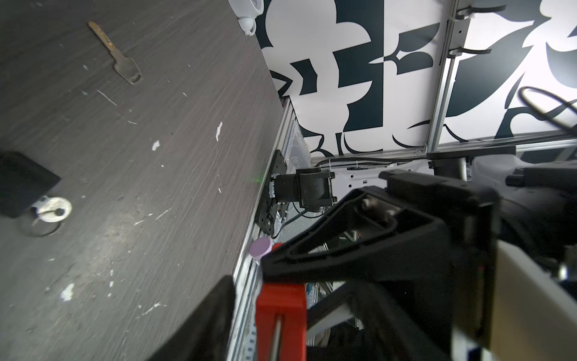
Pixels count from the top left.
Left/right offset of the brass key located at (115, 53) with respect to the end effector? Left by 0.17 metres
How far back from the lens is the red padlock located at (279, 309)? 0.08 metres
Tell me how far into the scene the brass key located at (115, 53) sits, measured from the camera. 0.19 metres
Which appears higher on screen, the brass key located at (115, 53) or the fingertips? The brass key located at (115, 53)
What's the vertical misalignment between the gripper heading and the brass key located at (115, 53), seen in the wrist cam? Up by 0.10 metres
